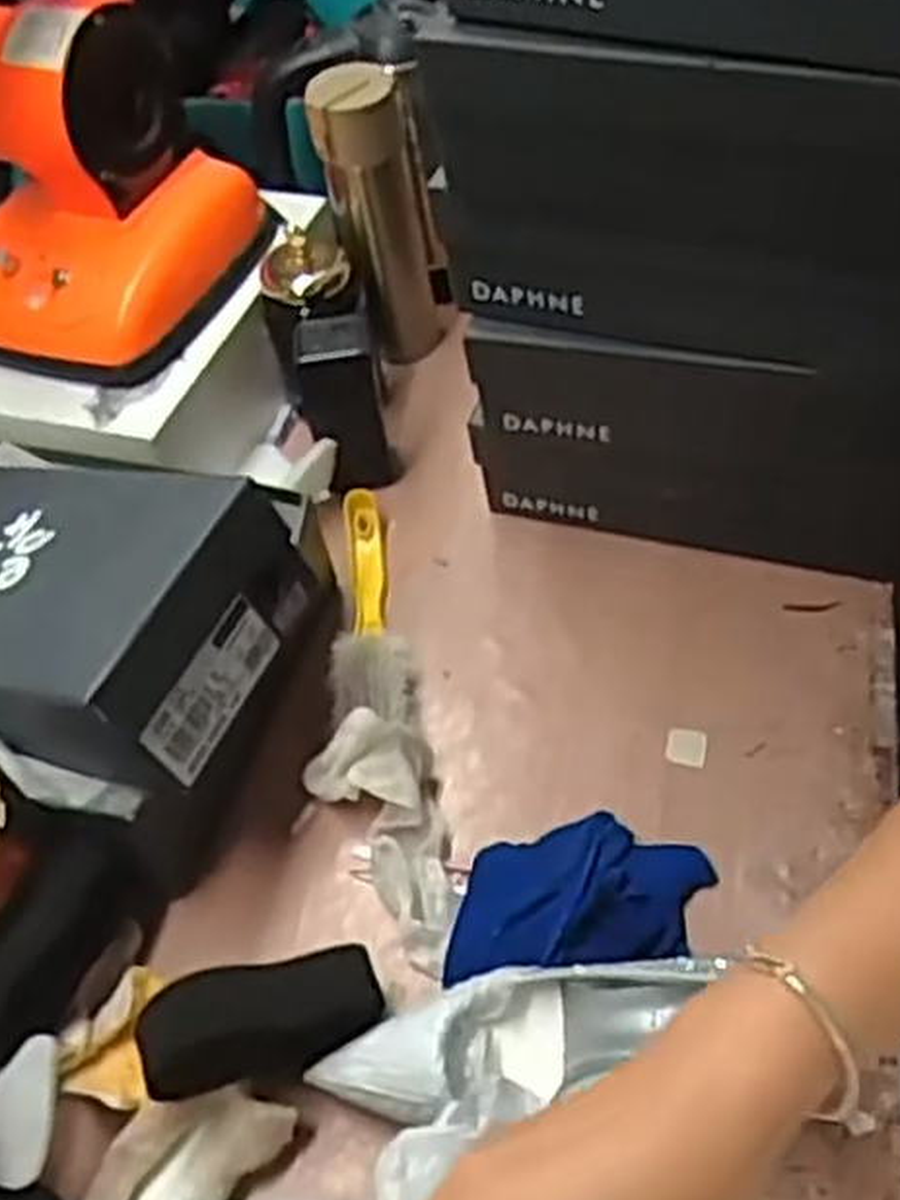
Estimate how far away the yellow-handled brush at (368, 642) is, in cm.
86.7
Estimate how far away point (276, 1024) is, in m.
0.621
